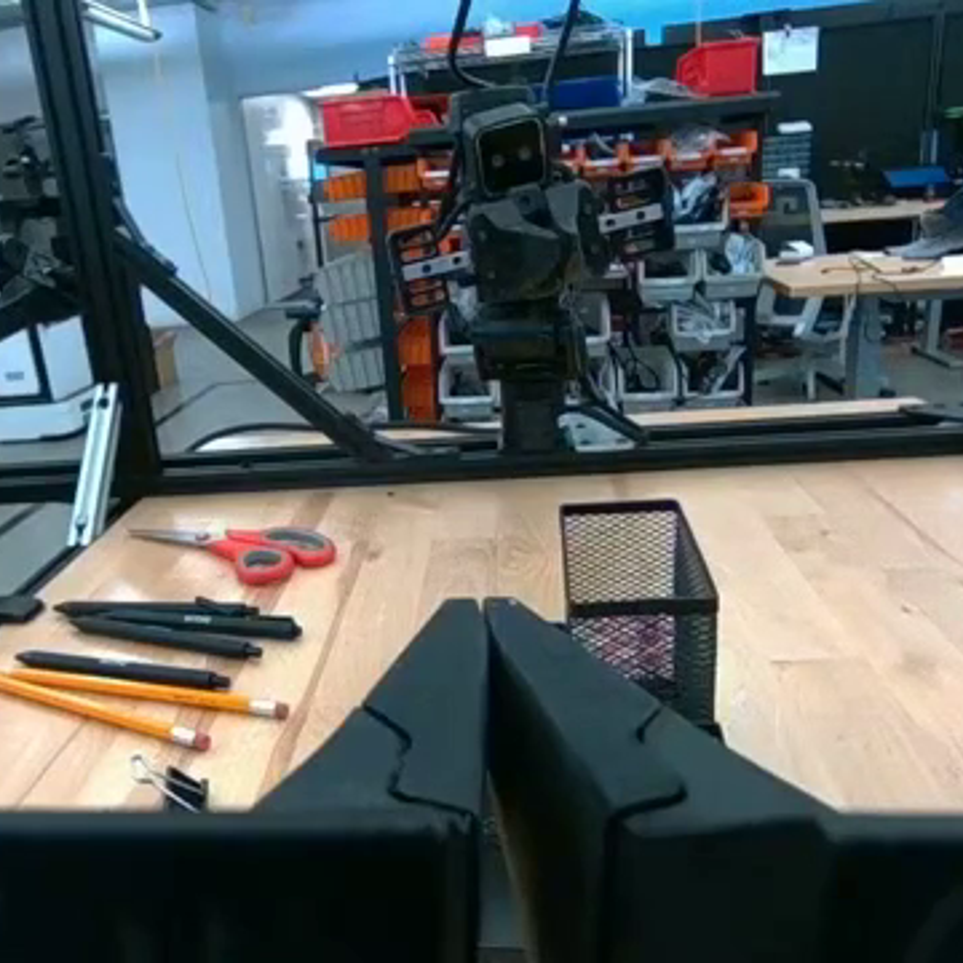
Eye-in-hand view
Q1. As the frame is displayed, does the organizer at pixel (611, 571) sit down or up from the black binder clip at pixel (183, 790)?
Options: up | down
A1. up

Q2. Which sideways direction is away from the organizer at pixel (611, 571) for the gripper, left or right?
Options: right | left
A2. left

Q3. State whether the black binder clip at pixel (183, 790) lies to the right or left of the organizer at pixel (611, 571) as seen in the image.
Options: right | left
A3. left

